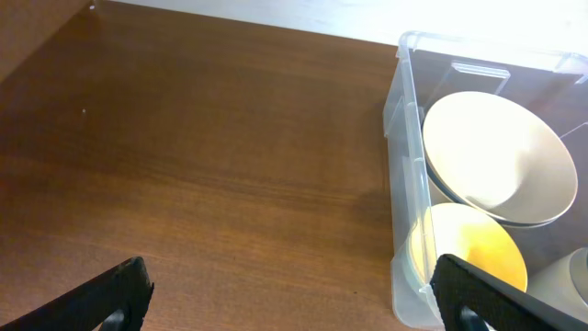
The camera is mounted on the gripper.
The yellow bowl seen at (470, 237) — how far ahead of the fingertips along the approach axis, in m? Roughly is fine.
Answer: roughly 0.20 m
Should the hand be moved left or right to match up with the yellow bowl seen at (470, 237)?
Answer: right
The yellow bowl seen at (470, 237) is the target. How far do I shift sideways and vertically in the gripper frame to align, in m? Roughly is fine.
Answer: right: 0.20 m, down: 0.15 m
